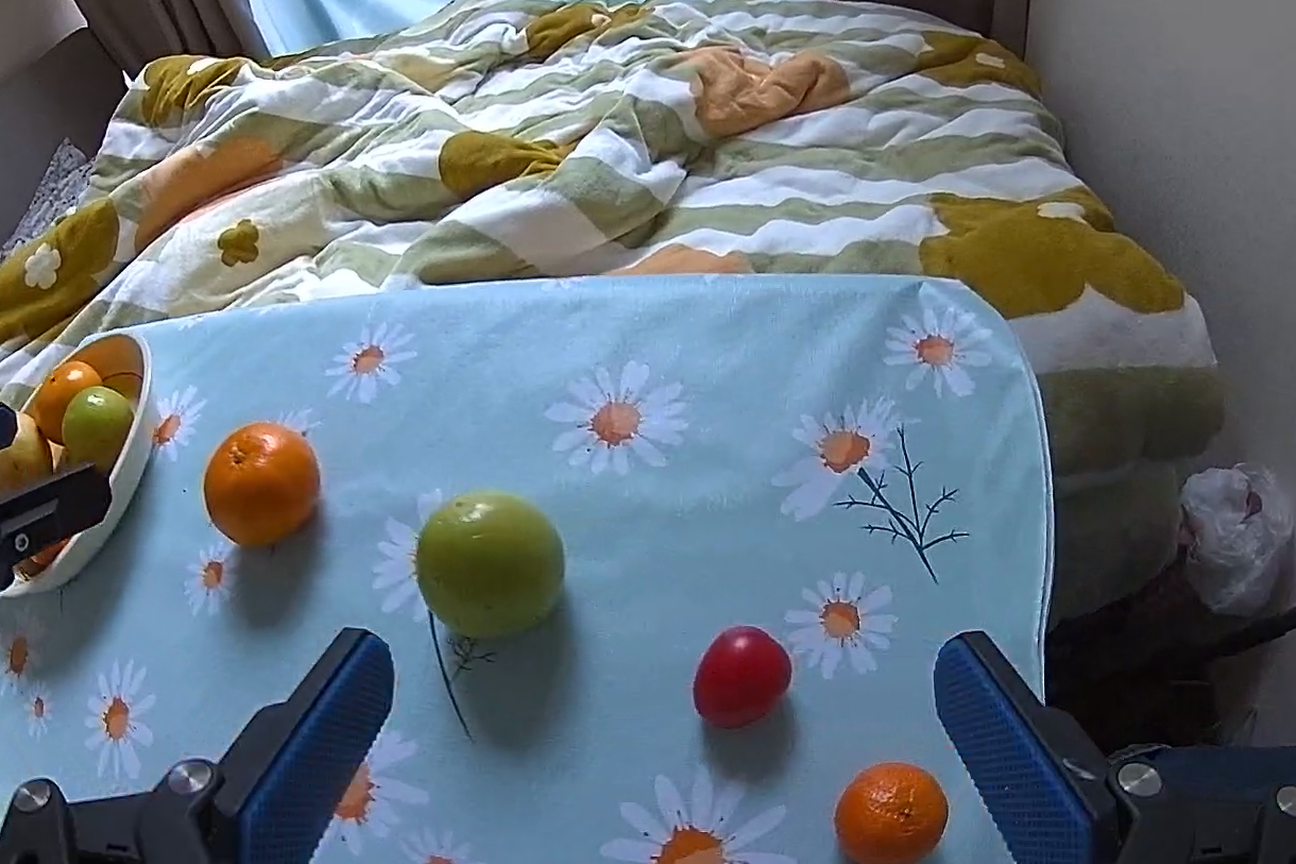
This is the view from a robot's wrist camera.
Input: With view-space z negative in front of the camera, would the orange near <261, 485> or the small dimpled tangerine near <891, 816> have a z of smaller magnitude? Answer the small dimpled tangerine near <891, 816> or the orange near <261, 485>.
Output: the small dimpled tangerine
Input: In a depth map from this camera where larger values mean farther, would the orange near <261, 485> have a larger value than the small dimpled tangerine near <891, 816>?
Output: yes
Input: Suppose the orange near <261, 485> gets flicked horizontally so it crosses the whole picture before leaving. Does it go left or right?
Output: right
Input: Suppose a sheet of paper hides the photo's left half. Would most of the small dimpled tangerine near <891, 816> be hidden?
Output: no
